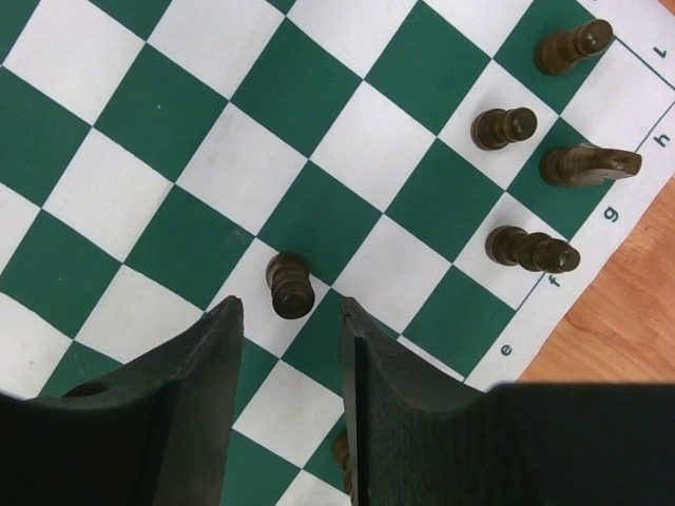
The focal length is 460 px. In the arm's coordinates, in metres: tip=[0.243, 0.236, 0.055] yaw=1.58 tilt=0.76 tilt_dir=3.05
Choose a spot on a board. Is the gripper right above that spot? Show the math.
Board: at (171, 139)
Going straight down, the gripper lands at: (290, 309)
Gap right in the picture ≈ -0.042 m
Gap up in the picture ≈ 0.058 m
Picture right, in the arm's axes = (cos(yaw), sin(yaw)) = (cos(1.58), sin(1.58)) = (-0.009, 1.000)
Picture up, in the arm's axes = (-sin(yaw), cos(yaw)) = (-1.000, -0.009)
Move = gap right · picture right + gap up · picture up = -0.042 · (-0.009, 1.000) + 0.058 · (-1.000, -0.009) = (-0.058, -0.043) m
Target = tip + move = (0.243, 0.236) + (-0.058, -0.043) = (0.185, 0.193) m
Distance to move = √((-0.058)² + (-0.043)²) = 0.072 m
Lined up (within 0.02 m)? 0.072 ≥ 0.02, so no
